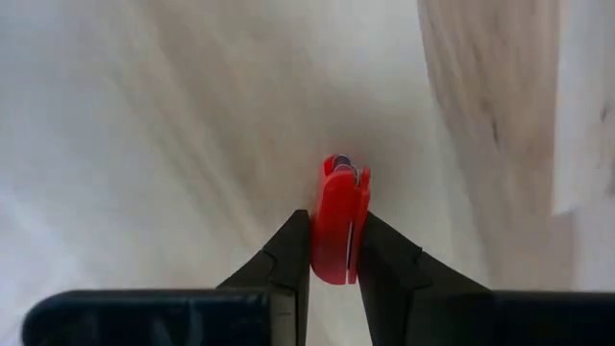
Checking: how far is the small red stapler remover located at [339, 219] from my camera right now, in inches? 3.8 in
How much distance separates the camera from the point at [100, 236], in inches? 4.4 in
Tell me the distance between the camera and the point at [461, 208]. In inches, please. 4.9 in
